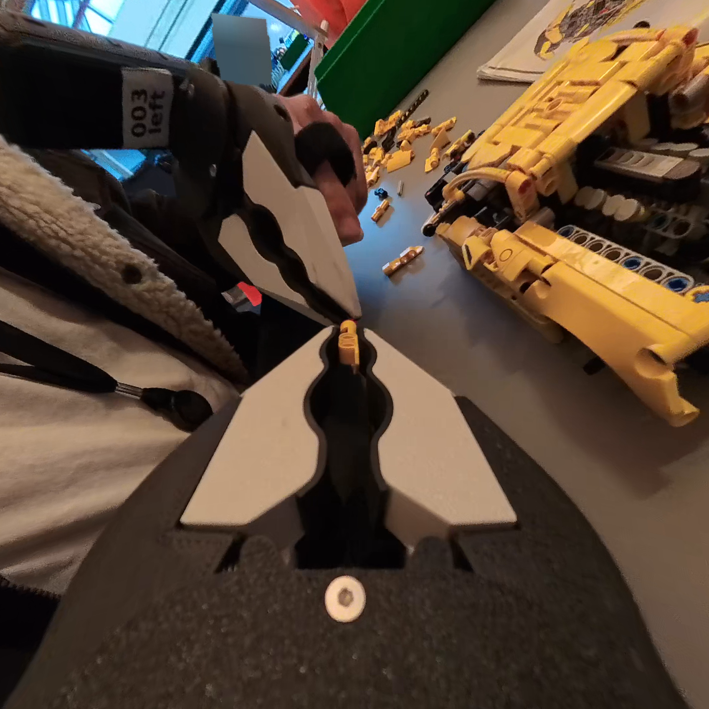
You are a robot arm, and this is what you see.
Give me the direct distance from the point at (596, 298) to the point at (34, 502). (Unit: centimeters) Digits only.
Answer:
25.5
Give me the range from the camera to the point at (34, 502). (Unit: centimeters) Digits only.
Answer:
15.8
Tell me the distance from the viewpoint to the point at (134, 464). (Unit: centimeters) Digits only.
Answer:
19.8
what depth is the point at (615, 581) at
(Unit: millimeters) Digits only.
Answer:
54
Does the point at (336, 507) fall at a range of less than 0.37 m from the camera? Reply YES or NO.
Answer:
YES.
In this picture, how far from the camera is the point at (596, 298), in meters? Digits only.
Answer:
0.113
